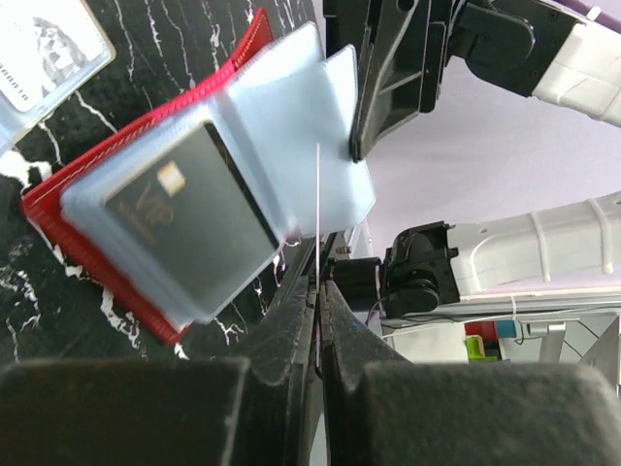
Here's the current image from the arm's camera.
Does the right side of the frame lie nearer to the red card holder @ column 41, row 199 than the left side does?
[a] no [b] yes
[a] no
Should a planner that only sees the left half of the picture be able to grasp the red card holder @ column 41, row 199?
[a] no [b] yes
[b] yes
If the dark grey card @ column 186, row 209 were slid straight up to the top edge of the photo, would it still be in the left half?
[a] no [b] yes
[b] yes
Is it false that the dark grey card @ column 186, row 209 sits right of the photo's centre?
[a] no [b] yes
[b] yes
